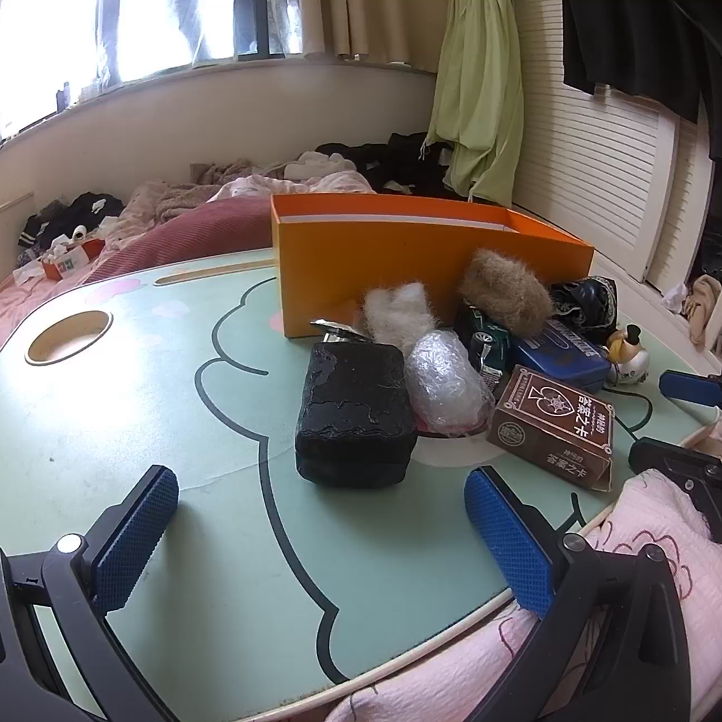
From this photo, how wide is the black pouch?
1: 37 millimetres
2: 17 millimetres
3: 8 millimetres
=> 1
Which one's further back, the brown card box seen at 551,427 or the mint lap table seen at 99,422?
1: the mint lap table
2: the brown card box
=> 1
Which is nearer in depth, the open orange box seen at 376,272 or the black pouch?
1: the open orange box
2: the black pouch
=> 2
